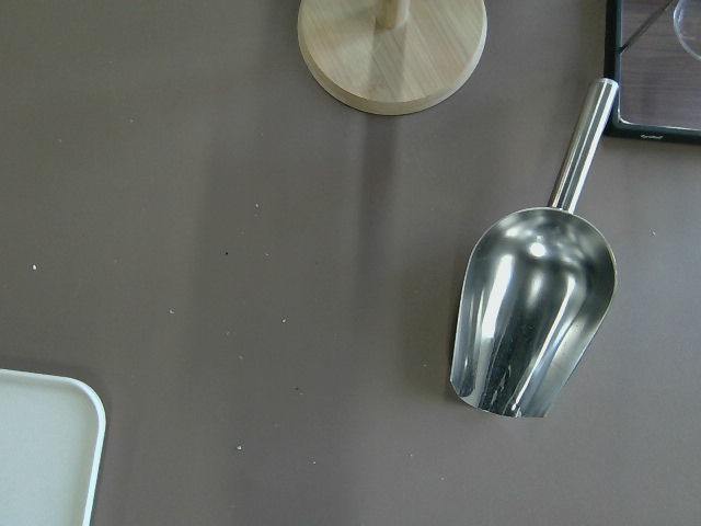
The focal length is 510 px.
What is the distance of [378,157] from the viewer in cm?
39.7

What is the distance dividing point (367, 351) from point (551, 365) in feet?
0.421

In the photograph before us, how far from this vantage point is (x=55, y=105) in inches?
16.25

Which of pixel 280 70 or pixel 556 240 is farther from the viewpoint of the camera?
pixel 280 70

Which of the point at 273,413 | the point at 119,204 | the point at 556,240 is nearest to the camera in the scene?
the point at 556,240

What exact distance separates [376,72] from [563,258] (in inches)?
7.76

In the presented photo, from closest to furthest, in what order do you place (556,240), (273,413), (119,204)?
1. (556,240)
2. (273,413)
3. (119,204)

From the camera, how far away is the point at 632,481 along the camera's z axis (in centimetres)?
35.5

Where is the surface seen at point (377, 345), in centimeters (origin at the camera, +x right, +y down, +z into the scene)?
(1.9, 6.2, 37.5)

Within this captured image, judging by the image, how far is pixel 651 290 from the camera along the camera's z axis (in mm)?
374

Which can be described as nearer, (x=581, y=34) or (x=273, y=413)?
(x=273, y=413)

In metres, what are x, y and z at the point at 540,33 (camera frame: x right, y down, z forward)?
(0.152, -0.184, 0.408)

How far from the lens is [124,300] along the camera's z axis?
0.386 meters

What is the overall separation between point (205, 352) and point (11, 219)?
0.190 meters

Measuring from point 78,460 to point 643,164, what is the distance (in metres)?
0.477

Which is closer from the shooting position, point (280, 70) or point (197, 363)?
point (197, 363)

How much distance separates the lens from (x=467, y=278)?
34.2 centimetres

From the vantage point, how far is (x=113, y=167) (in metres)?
0.403

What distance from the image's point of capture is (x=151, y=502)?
1.193 feet

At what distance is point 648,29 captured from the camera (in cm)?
39.9

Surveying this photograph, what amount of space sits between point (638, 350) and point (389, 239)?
7.80 inches

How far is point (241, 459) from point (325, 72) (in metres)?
0.298

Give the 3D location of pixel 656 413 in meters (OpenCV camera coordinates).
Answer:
(0.218, 0.109, 0.361)
